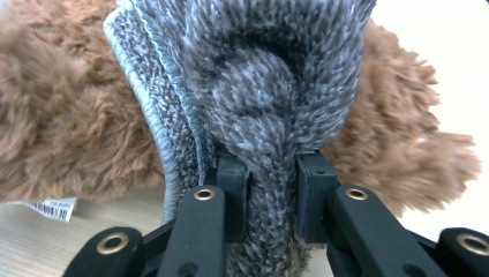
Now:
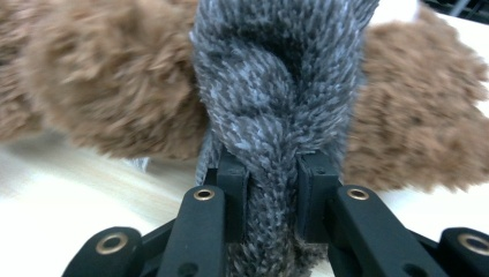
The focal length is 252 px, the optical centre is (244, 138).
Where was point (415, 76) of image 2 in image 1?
hidden
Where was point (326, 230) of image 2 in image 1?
on the gripper
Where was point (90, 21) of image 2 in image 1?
out of view
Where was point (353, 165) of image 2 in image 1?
hidden
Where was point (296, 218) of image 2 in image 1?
on the gripper
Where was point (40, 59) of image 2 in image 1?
out of view
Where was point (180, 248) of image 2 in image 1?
on the gripper
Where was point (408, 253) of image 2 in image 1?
on the gripper
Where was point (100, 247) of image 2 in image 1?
on the gripper
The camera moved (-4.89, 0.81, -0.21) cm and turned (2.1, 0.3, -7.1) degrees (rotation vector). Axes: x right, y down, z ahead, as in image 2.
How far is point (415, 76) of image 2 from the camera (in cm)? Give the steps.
Same point in image 1: hidden, so can't triangulate
Depth ≈ 12.6 cm
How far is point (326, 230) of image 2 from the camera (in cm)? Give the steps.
Same point in image 1: it moves with the camera, so can't triangulate
Depth ≈ 7.5 cm
